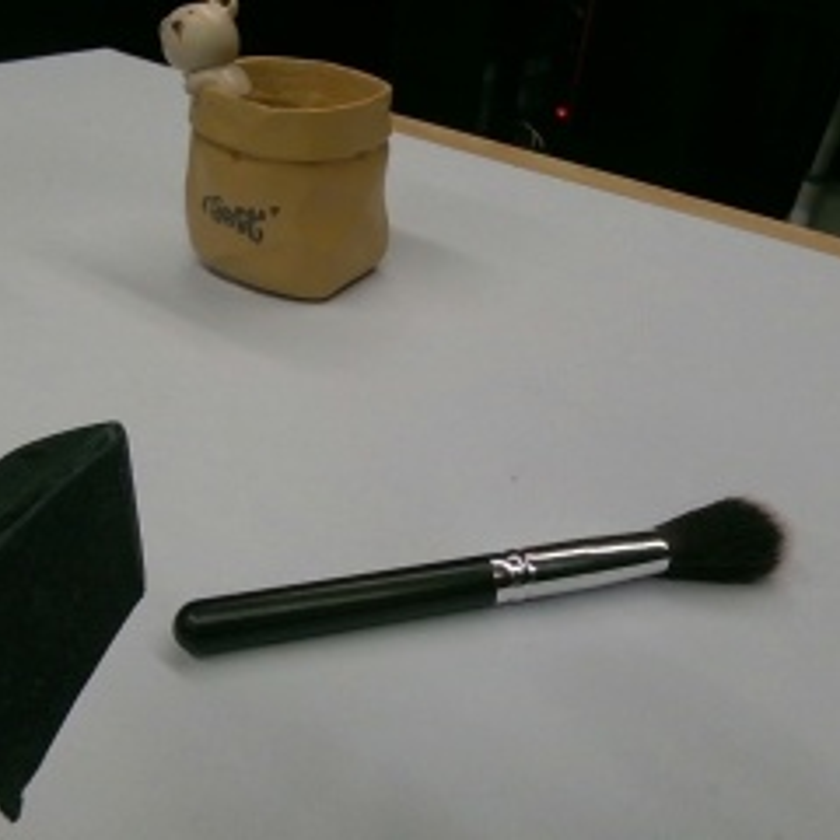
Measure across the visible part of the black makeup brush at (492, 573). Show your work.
Physical size ≈ 14.8 cm
Edges: (175, 616), (782, 534)
Apparent size = √((782 - 175)² + (616 - 534)²) = 613 px
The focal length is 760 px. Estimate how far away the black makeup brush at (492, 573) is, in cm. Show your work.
Distance from the camera = focal length × physical size / apparent size = 760 × 14.8 / 613 = 18.3 cm
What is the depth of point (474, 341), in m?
0.297
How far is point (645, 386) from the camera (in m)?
0.280
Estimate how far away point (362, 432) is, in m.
0.245
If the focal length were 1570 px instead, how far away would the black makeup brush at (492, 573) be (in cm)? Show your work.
Distance from the camera = focal length × physical size / apparent size = 1570 × 14.8 / 613 = 37.9 cm
